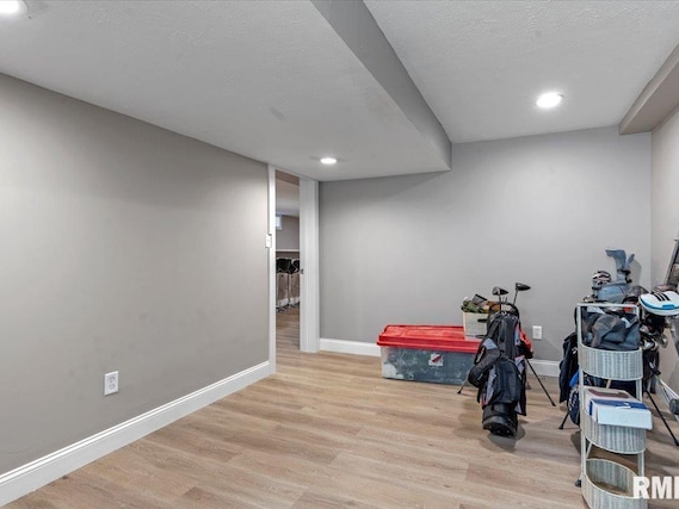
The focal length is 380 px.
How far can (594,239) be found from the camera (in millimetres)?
3367

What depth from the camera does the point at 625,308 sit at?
2016 millimetres

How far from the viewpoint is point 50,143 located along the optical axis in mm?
2079

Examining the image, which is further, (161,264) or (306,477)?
(161,264)

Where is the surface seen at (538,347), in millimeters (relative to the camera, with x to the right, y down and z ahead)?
(1913, 893, 3597)

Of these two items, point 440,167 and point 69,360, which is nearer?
point 69,360

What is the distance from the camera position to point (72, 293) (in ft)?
7.13

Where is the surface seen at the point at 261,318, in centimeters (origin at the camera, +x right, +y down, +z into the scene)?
(-74, 62, 366)

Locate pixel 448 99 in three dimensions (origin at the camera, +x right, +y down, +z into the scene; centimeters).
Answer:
(80, -114, 277)

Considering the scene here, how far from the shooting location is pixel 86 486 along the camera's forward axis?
6.56 ft

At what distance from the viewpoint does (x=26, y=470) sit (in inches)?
77.0

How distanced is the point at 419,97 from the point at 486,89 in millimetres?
448

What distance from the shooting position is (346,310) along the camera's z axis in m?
4.52

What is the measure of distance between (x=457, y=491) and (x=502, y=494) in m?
0.22

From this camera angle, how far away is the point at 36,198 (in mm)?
2022

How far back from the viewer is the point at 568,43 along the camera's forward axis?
1.96 m

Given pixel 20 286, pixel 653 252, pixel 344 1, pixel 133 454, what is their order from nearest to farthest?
1. pixel 344 1
2. pixel 20 286
3. pixel 133 454
4. pixel 653 252

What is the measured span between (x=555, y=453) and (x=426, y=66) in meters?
2.42

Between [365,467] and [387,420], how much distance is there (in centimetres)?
62

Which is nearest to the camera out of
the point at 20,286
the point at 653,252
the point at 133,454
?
the point at 20,286

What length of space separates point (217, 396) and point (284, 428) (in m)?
0.82

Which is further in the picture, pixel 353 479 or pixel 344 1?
pixel 353 479

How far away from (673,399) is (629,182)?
99.7 inches
